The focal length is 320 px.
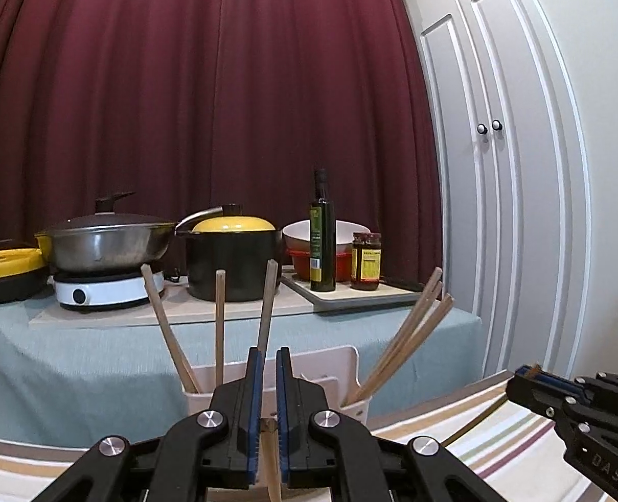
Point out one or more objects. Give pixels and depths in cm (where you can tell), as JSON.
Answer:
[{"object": "wooden chopstick", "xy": [272, 472]}, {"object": "white perforated holder", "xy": [349, 364], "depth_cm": 34.0}]

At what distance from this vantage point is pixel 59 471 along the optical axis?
0.216 meters

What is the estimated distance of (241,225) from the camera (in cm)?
62.6

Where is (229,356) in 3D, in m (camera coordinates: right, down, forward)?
(-0.123, 0.166, 0.465)

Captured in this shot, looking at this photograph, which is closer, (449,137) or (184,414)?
(184,414)

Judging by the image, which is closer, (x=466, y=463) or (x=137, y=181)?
(x=466, y=463)

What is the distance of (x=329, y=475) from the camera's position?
5.6 cm

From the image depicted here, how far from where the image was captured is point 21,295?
17.59 inches

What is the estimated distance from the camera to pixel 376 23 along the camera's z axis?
38.49 inches

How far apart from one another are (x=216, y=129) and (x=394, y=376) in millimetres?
859

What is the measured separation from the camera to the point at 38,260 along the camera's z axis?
1.618 feet

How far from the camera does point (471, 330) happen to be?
2.051 ft

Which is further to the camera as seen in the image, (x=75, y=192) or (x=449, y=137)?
(x=449, y=137)

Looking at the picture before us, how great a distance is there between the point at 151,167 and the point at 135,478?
3.291 ft

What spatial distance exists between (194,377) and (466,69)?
1259 mm

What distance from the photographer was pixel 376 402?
544 millimetres

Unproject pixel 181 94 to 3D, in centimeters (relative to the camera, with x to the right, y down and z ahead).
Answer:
(-40.7, -53.9, 90.5)

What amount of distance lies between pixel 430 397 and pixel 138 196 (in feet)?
3.212
